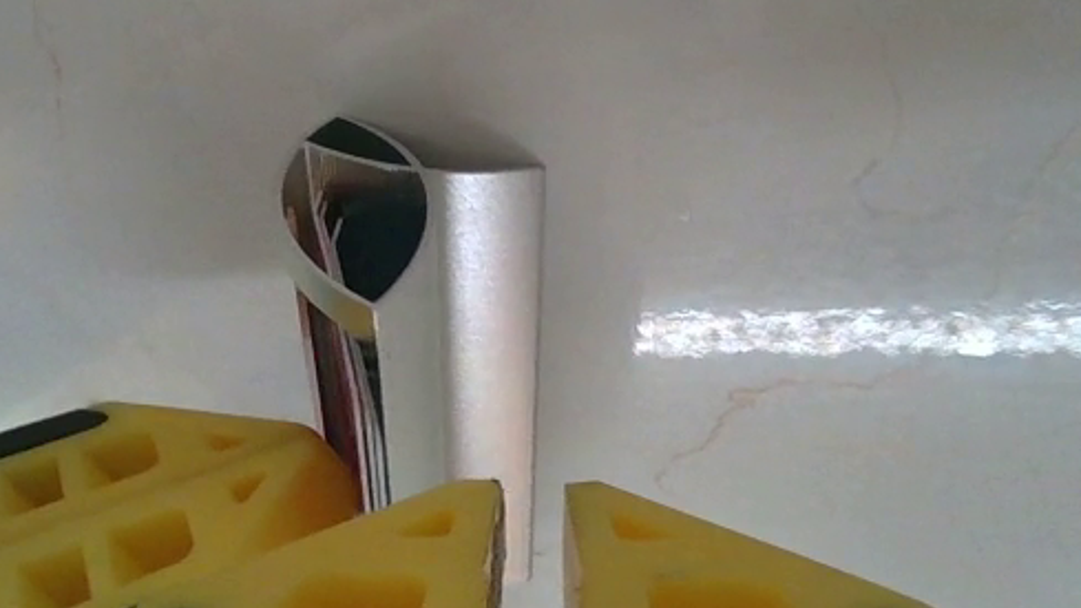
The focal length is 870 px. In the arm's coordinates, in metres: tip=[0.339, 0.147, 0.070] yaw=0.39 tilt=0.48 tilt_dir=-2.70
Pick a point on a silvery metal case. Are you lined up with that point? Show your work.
Silvery metal case: pixel (410, 253)
Where the gripper would land: (698, 272)
Gap right in the picture: about -0.039 m
Gap up in the picture: about 0.006 m
Picture right, in the arm's axes = (cos(yaw), sin(yaw)) = (cos(0.39), sin(0.39)) = (0.925, 0.380)
Picture up, in the arm's axes = (-sin(yaw), cos(yaw)) = (-0.380, 0.925)
Move = gap right * picture right + gap up * picture up = -0.039 * (0.925, 0.380) + 0.006 * (-0.380, 0.925) = (-0.038, -0.009) m
Goal = tip + move = (0.339, 0.147) + (-0.038, -0.009) = (0.301, 0.138) m
Distance to move = sqrt((-0.038)^2 + (-0.009)^2) = 0.039 m
Lined up (within 0.02 m)? 0.039 >= 0.02, so no
